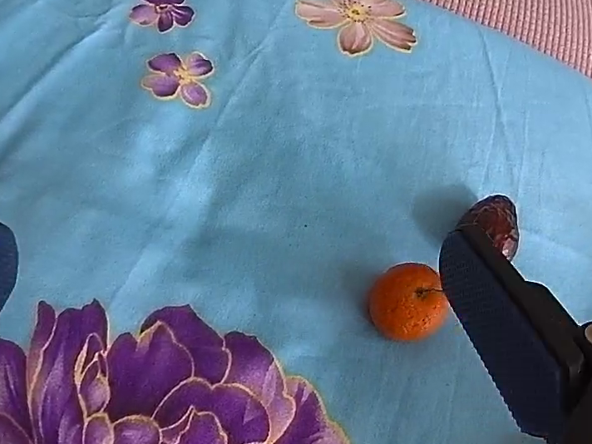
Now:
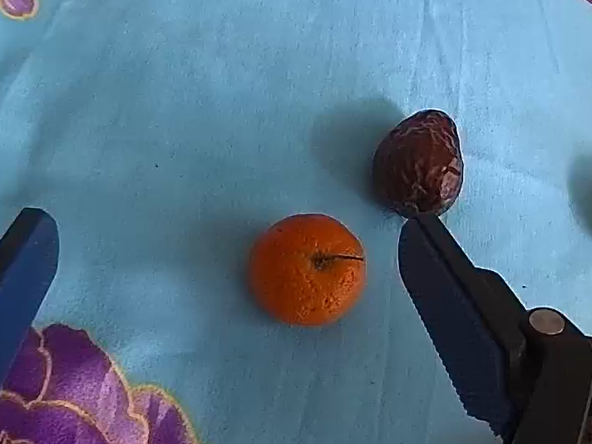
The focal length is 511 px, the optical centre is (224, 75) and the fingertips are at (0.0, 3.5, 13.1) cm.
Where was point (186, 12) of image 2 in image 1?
[324, 113]
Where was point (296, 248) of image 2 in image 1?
[406, 283]
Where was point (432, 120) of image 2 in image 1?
[499, 202]
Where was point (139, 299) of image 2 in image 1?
[292, 317]
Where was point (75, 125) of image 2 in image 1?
[245, 193]
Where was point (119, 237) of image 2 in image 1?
[278, 274]
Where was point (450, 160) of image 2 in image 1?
[510, 230]
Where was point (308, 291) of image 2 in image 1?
[411, 313]
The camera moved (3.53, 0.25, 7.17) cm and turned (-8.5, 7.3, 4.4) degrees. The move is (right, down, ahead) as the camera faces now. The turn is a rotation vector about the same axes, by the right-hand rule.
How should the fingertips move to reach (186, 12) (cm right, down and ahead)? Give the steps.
Same point in image 1: (324, 113)
Lens distortion: small
Corrected for the turn = (324, 113) rotated by (8.5, -7.3, -4.4) degrees = (257, 32)
Disparity in x = 257 - 186 = 71 px
Pixels from centre = 257 - 224 = 33 px
Depth = (focal length · move right - pixels from centre · move ahead) / disparity = (511 · 3.53 - 33 · 7.17) / 71 = (1803.83 - 236.61) / 71 = 1567.22 / 71 = 22.1 cm
Right of the camera = (x - centre x) · depth / focal length = (186 - 224) · 22.1 / 511 = -1.6 cm
Down from the camera = (y - centre y) · depth / focal length = (12 - 75) · 22.1 / 511 = -2.7 cm
Offset = (right, down, depth) - fingertips = (-1.6, -2.7, 22.1) - (0.0, 3.5, 13.1) = (-1.6, -6.2, 9.0) cm
If I closed now, would that point be between the fingertips? no
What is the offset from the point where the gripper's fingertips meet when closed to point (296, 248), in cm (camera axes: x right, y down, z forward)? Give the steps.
Same point in image 1: (406, 283)
Lens distortion: too large to triangulate
Estimated depth ≈ 14.2 cm
Right of the camera ≈ 2.1 cm
Down from the camera ≈ 5.0 cm
Offset = (right, down, depth) - fingertips = (2.1, 5.0, 14.2) - (0.0, 3.5, 13.1) = (2.1, 1.5, 1.1) cm
If I closed now, would that point be between the fingertips? maybe
